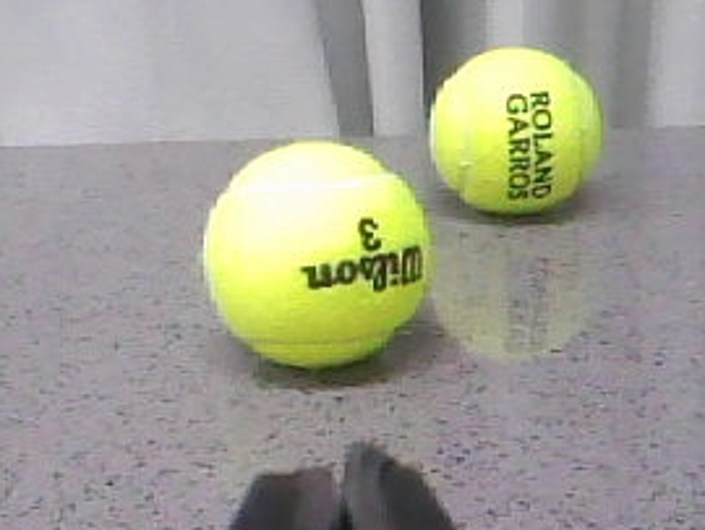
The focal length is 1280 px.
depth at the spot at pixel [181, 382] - 39 centimeters
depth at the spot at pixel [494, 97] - 50 centimeters
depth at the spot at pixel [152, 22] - 65 centimeters
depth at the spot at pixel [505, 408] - 37 centimeters
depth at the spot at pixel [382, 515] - 11 centimeters
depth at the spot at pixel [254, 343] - 38 centimeters
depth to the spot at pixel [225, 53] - 65 centimeters
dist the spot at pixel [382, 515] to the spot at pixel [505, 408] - 26 centimeters
